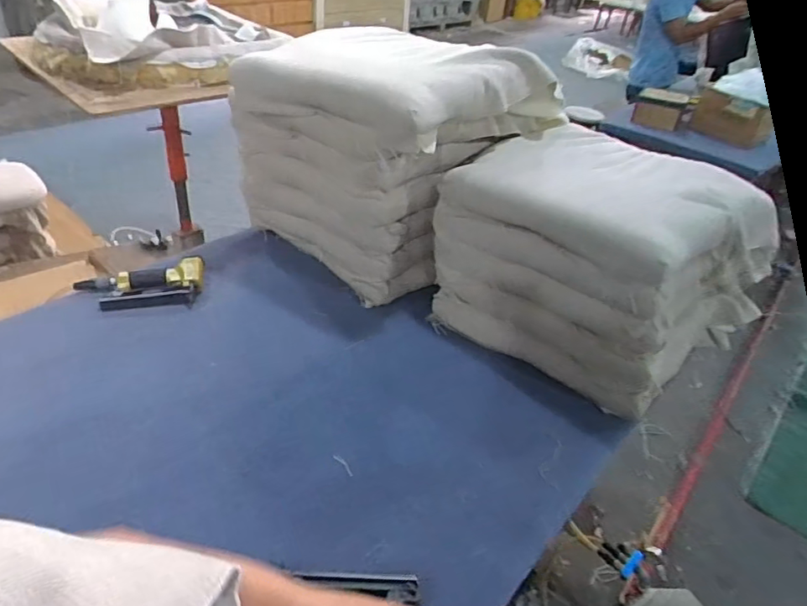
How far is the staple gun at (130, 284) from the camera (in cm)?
117.3
